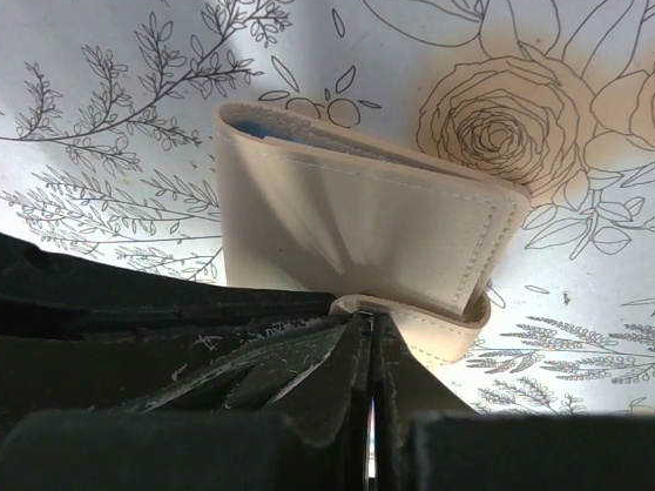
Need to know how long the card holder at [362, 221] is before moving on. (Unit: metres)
The real-world length of the card holder at [362, 221] comes to approximately 0.075 meters.
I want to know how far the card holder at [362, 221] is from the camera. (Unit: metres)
Measured from the camera, the card holder at [362, 221] is 0.127 meters away.
